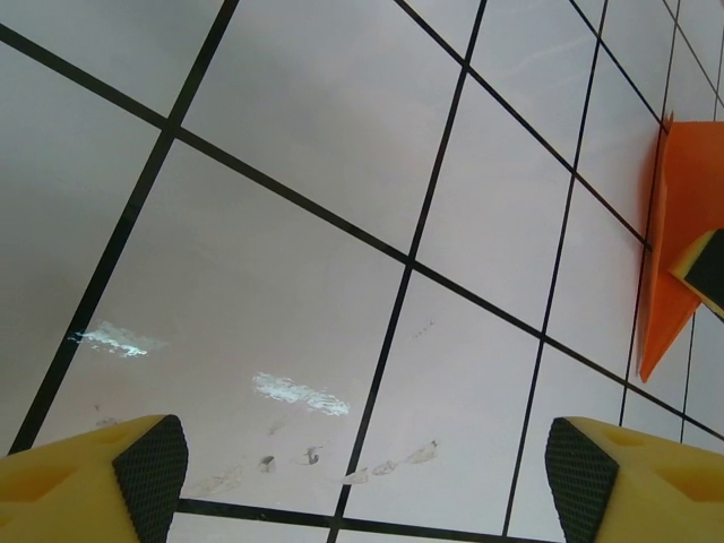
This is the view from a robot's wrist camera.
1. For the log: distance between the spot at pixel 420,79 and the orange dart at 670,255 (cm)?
Straight line: 23.0 centimeters.
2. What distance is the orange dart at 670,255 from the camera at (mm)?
Looks like 304 millimeters.
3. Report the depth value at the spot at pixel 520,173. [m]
The spot at pixel 520,173 sits about 0.229 meters away.
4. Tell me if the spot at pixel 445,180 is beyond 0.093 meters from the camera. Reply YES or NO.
YES.
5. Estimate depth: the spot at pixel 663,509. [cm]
6.0 centimeters or so.
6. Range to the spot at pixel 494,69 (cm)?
Its depth is about 22.0 centimeters.
